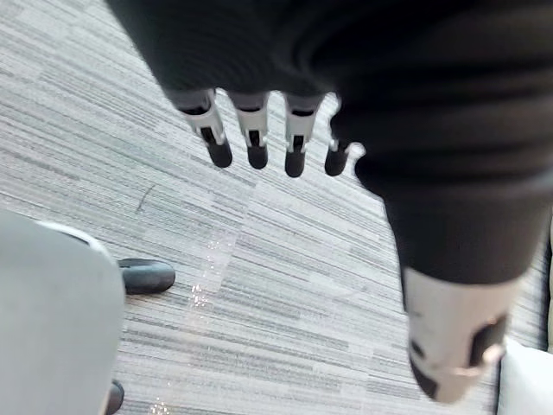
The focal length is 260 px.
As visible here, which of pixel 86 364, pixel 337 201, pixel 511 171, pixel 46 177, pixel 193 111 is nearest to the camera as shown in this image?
pixel 511 171

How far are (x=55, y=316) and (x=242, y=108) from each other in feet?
0.48

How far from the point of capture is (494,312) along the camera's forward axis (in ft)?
0.22

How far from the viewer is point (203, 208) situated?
599 mm

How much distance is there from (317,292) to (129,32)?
66.6cm

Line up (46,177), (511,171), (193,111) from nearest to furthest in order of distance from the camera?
(511,171) < (193,111) < (46,177)

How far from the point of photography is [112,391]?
18.74 inches

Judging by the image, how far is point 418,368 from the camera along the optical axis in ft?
0.29

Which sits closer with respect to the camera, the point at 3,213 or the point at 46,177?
the point at 3,213

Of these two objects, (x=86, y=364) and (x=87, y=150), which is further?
(x=87, y=150)

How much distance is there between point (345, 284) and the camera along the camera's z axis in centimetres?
70.3

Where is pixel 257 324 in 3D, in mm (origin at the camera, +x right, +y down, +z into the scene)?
(-61, 253, 610)

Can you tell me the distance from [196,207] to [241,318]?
0.27 metres

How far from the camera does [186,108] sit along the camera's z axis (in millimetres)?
114

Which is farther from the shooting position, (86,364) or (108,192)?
(108,192)

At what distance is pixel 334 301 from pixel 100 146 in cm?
64.4

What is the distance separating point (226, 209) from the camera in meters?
0.62

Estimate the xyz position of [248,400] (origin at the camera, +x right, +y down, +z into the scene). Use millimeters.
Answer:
(-76, 407, 578)

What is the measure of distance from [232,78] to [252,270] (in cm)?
57.6

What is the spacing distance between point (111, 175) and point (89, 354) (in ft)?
1.57

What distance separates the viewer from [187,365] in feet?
1.79

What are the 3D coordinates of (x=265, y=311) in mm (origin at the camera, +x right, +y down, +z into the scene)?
(-41, 227, 622)

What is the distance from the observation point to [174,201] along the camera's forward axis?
0.58 m
